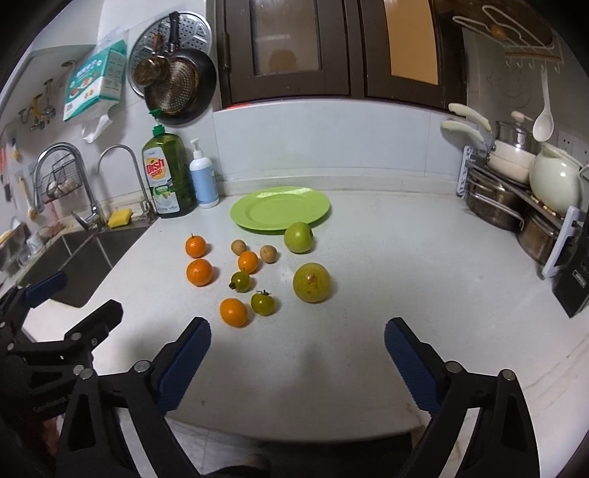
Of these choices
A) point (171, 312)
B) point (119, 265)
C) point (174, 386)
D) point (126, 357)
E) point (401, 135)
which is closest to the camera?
point (174, 386)

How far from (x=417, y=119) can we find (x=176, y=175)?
2.111 ft

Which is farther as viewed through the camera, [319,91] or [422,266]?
[319,91]

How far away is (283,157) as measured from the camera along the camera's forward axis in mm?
569

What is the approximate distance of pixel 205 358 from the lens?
225 millimetres

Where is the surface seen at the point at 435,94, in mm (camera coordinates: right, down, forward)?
(416, -478, 463)

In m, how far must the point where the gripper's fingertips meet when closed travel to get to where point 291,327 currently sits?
0.141

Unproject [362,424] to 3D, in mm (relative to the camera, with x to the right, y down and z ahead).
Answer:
(60, 158, 158)

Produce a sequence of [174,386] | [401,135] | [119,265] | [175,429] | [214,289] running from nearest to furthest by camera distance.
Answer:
[174,386] < [175,429] < [214,289] < [119,265] < [401,135]

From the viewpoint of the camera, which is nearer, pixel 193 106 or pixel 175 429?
pixel 175 429

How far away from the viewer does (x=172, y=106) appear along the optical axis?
0.432 metres

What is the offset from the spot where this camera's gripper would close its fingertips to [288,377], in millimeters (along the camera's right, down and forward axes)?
(-10, 91, 78)

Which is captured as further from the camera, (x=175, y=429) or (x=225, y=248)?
(x=225, y=248)

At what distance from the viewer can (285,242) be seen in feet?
1.229

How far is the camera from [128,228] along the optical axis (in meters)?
0.566

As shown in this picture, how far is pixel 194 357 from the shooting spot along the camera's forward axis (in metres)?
0.086

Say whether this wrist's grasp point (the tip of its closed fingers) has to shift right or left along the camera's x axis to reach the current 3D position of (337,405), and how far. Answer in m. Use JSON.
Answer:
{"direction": "right", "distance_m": 0.037}

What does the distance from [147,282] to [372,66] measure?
2.454ft

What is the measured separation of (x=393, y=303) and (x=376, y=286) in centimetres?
3.8

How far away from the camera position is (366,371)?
0.205 meters

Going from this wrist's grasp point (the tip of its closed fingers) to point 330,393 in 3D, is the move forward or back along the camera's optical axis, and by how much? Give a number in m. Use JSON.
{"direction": "forward", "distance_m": 0.061}

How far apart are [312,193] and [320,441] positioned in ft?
1.641

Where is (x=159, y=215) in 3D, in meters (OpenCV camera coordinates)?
(-0.385, -0.104, 0.543)

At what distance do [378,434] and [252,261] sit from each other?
10.94 inches

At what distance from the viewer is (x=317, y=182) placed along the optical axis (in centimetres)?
59.3

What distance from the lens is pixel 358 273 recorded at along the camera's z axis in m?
0.328

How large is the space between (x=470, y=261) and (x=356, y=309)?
0.832 feet
